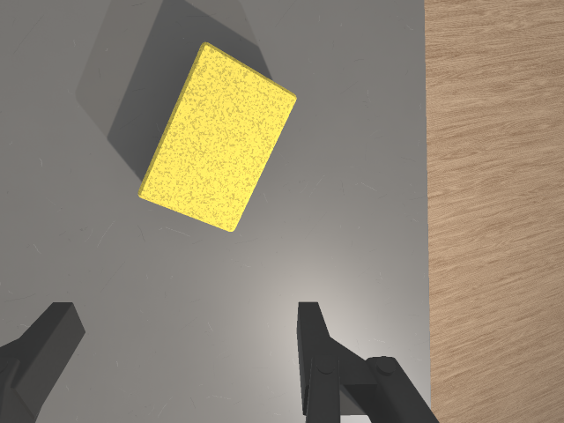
Operator: Compute the depth of the sponge near (217, 140) in camera coordinates. I need it in m. A rough figure will do.
Robot: about 0.20 m
Operator: How long would a straight line from point (24, 152) to the sponge near (217, 140) be? I need it in m. A rough figure will do.
Robot: about 0.12 m
Operator: distance from camera to point (521, 211)? I need it in m. A rough figure will do.
Robot: about 1.51 m
Operator: What's the spatial distance between point (455, 155) and point (271, 294)? I need it in m. A rough figure will do.
Robot: about 1.30 m
